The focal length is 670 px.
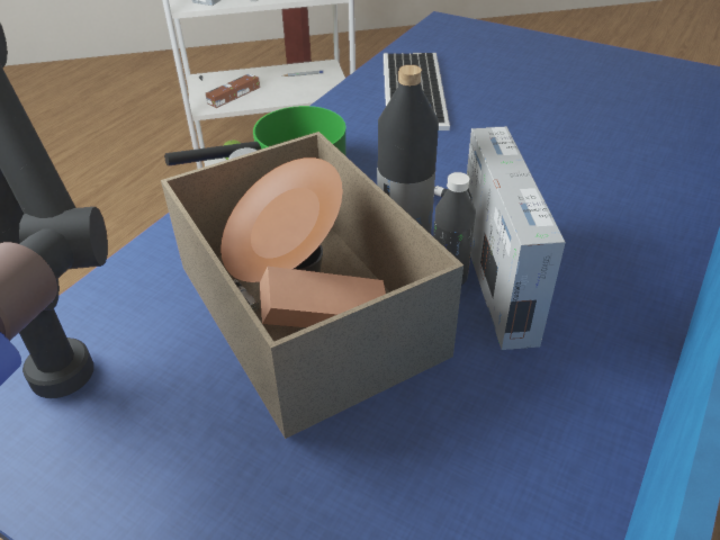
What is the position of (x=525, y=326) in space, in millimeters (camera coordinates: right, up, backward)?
(227, -78, -914)

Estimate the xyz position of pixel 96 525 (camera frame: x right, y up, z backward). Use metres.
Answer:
(-0.298, -0.289, -0.756)

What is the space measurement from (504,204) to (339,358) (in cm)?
29.8

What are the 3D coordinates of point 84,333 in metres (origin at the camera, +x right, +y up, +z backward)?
(-0.403, -0.093, -0.980)

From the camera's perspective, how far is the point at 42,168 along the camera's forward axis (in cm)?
70.2

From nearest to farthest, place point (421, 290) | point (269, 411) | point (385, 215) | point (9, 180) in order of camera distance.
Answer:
point (9, 180) → point (421, 290) → point (269, 411) → point (385, 215)

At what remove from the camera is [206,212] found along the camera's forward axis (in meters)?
1.038

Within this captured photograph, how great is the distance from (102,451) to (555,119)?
3.579 ft

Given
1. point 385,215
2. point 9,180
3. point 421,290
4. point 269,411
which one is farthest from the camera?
point 385,215

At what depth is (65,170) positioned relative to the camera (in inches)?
95.06

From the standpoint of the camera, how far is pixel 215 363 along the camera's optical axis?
0.932 metres

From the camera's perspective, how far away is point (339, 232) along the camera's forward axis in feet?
3.700

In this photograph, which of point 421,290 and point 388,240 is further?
point 388,240

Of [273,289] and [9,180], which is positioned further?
[273,289]

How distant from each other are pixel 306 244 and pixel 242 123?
6.175 feet

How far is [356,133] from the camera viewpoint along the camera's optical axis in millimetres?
1396

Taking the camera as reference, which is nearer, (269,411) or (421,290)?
(421,290)

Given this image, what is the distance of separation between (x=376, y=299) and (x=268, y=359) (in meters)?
0.141

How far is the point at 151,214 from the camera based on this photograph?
7.242ft

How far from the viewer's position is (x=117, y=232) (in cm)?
213.8

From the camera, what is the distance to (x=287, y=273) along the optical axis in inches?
34.03

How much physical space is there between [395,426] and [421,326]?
131mm

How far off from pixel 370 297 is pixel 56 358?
416 mm
